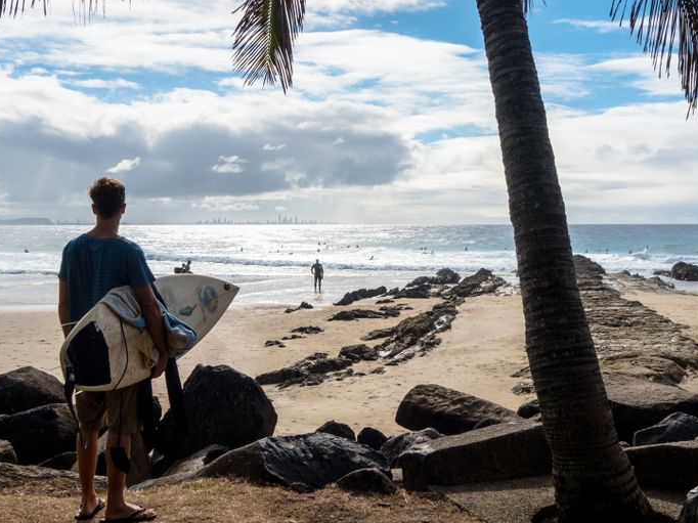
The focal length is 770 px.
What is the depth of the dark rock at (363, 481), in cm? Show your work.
Edge pixels: (336, 484), (396, 487)
Actual size ≈ 37.9 cm
Size in the image = √((396 - 336)² + (487 - 484)²) = 60 px
Distance from the camera = focal length · actual size / size in the image = 770 · 37.9 / 60 = 486.4 cm
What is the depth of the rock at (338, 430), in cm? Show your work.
Edge pixels: (316, 428), (356, 437)
Actual size ≈ 38.5 cm
Size in the image = √((356 - 316)² + (437 - 428)²) = 41 px
Distance from the camera = focal length · actual size / size in the image = 770 · 38.5 / 41 = 723.0 cm
